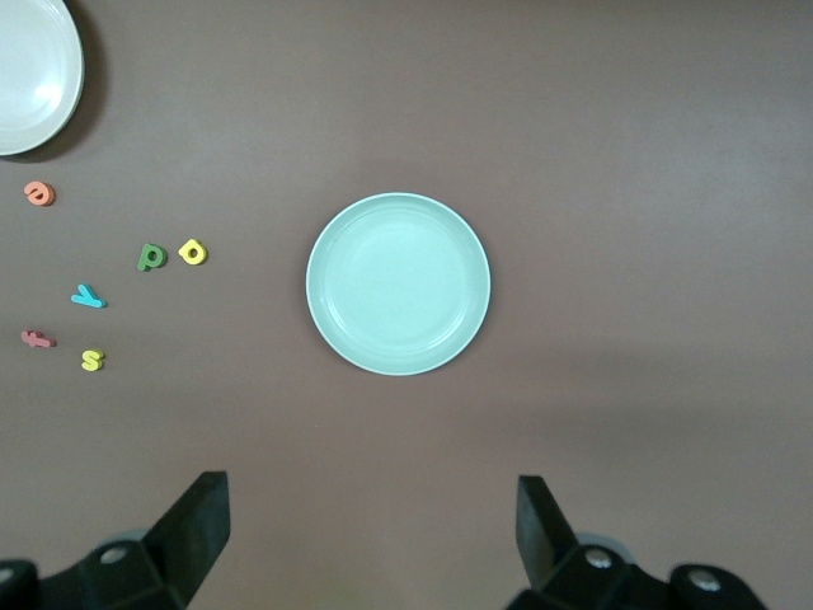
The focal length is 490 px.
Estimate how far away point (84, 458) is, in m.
0.59
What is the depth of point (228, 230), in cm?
54.9
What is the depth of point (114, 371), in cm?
57.7
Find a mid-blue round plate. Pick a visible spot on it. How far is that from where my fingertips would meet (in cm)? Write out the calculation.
Where the fingertips would meet: pixel (377, 486), depth ≈ 16.4 cm
Mid-blue round plate: pixel (399, 278), depth ≈ 55.1 cm
Forward = object depth − fingertip depth = 55.1 − 16.4 = 38.7 cm
Right of the fingertips ≈ -0.1 cm
Down from the fingertips ≈ -9.1 cm
Straight-line distance = √(forward² + right² + down²) = √(38.7² + (-0.1)² + (-9.1)²) = 39.8 cm
